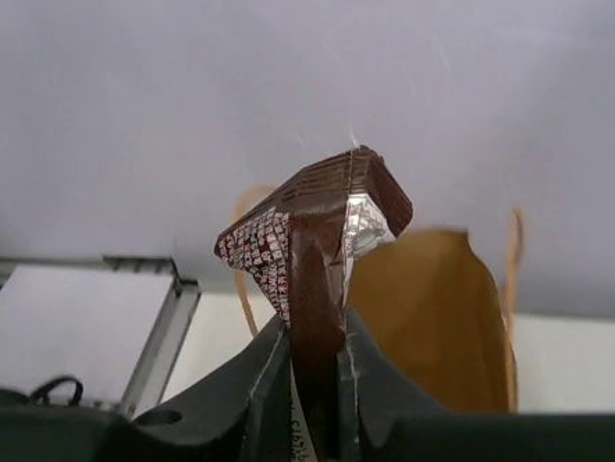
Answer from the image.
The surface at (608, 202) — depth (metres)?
0.572m
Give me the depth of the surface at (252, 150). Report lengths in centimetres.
60.2cm
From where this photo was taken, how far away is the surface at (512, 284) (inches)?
24.4in
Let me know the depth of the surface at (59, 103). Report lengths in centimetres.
59.7cm
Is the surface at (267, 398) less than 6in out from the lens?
Yes
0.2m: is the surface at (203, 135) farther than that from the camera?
Yes
